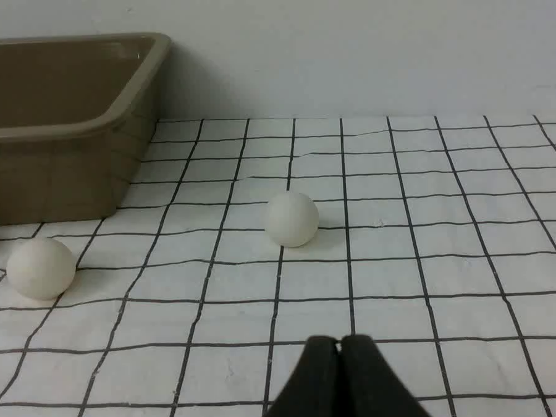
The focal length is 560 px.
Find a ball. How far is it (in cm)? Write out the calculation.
Pixel: (291, 214)
Endpoints: (291, 191), (291, 246)
Span in the image = 246 - 191 = 55 px
Physical span ≈ 3.9 cm
Depth = focal length · physical span / span in the image = 560 · 3.9 / 55 = 39.7 cm
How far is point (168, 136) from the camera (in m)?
0.571
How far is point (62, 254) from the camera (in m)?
0.364
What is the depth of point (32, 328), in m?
0.347
